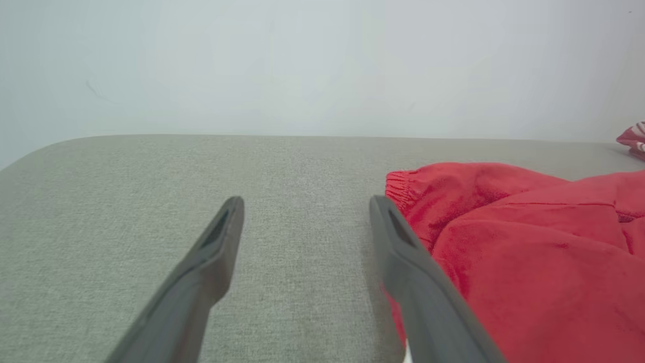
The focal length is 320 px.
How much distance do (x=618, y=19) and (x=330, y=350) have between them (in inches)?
31.28

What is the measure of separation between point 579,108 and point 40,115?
1066 mm

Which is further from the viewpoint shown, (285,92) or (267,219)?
(285,92)

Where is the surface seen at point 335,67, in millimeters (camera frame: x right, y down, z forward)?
(22, -204, 575)

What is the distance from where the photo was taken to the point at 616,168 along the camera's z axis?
42.9 centimetres

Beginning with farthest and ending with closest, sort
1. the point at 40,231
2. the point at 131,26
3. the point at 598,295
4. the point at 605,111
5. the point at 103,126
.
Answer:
the point at 605,111 > the point at 103,126 > the point at 131,26 > the point at 40,231 > the point at 598,295

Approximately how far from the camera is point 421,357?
0.237ft

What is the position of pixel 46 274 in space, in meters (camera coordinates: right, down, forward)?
(-0.201, 0.067, 0.208)

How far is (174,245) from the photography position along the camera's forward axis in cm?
23.8

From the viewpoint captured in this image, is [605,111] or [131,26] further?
[605,111]

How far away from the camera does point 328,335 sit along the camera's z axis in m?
0.19

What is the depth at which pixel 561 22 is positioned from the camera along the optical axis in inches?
23.21

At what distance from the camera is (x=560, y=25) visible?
59.1 centimetres

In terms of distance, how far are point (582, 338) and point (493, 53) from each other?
1.847 ft

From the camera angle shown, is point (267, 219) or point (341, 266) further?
point (267, 219)

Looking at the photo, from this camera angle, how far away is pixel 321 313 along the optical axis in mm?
201

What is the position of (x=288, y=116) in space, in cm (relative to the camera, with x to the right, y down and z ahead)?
(-6.5, -12.4, 60.7)

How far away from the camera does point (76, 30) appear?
1.603ft

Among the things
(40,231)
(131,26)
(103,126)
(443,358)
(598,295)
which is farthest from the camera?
(103,126)

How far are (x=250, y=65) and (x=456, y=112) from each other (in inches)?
16.05

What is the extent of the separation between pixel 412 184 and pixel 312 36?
392mm

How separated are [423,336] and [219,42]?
56.6 cm

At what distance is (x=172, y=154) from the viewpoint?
1.216ft
